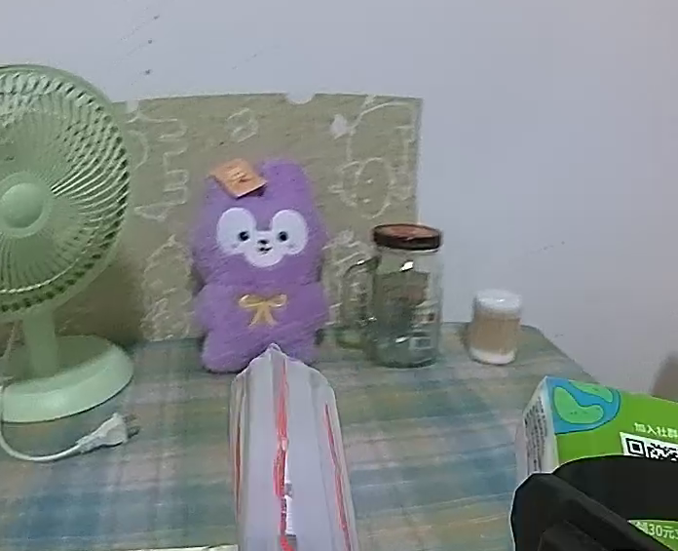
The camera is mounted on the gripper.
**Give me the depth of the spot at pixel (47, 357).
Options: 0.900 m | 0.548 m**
0.548 m

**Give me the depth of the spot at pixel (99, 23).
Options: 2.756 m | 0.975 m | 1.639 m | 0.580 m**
0.580 m

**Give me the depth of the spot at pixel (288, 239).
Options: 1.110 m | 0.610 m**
0.610 m

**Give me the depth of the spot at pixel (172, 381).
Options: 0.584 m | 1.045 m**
0.584 m

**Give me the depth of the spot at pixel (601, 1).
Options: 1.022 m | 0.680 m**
0.680 m

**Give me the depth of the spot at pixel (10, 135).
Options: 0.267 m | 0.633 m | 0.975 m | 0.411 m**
0.411 m

